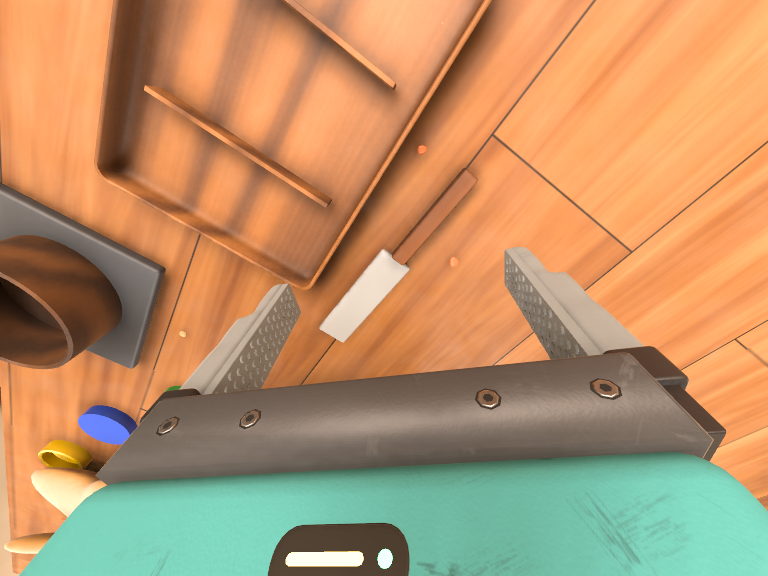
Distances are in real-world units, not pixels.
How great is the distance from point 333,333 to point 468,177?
0.172 metres

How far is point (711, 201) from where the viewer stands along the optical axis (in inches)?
7.71

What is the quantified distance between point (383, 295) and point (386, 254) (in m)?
0.037

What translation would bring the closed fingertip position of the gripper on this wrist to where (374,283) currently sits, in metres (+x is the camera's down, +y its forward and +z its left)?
(-0.001, 0.086, 0.013)

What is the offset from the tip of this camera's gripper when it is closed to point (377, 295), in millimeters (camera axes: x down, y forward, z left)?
(9, 92, 11)

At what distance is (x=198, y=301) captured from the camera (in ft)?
0.865

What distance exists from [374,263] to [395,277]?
21 millimetres

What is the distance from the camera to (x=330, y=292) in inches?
9.86

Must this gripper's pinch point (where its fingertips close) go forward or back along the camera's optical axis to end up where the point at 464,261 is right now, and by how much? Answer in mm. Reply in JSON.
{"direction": "forward", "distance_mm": 76}

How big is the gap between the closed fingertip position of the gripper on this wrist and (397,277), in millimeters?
82

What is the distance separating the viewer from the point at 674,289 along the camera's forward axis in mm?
230

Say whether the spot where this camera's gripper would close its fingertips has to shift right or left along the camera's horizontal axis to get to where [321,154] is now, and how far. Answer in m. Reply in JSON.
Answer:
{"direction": "left", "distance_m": 0.047}

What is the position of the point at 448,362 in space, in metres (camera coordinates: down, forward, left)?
(0.072, 0.282, -0.063)

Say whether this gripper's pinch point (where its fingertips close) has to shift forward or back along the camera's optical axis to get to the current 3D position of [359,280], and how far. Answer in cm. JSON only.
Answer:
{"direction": "forward", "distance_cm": 8.6}

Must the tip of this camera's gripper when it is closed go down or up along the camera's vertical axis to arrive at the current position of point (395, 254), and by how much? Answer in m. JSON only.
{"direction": "up", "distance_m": 0.023}

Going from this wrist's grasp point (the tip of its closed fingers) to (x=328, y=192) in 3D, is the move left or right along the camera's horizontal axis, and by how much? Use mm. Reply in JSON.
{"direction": "left", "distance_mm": 45}

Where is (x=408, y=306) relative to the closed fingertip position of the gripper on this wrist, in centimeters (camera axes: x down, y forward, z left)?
(1.9, 10.0, -1.6)

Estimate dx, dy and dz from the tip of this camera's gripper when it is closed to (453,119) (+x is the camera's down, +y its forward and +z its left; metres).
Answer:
(-0.103, 0.029, -0.038)

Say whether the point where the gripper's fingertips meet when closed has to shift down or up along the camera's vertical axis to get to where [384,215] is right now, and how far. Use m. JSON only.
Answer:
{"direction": "up", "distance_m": 0.051}

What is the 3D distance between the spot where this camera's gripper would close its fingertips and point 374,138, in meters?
0.100
